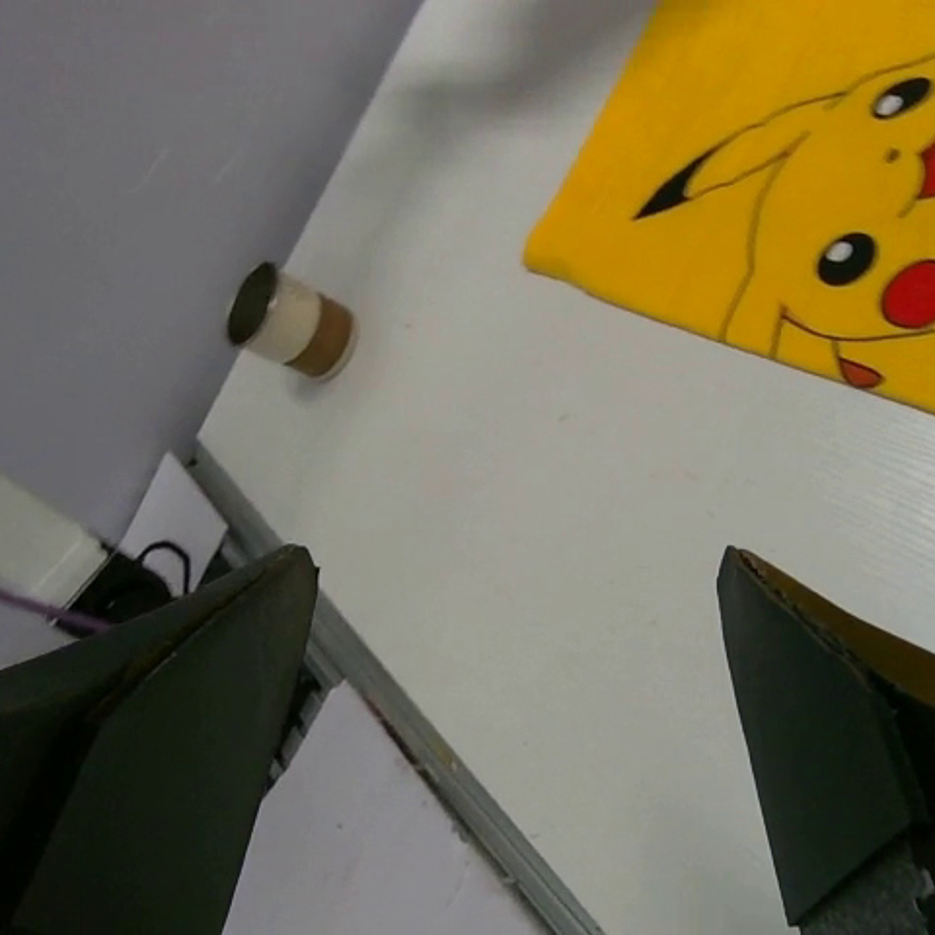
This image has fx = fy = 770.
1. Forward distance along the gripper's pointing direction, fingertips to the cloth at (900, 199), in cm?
25.8 centimetres
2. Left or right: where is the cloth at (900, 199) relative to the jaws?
Right
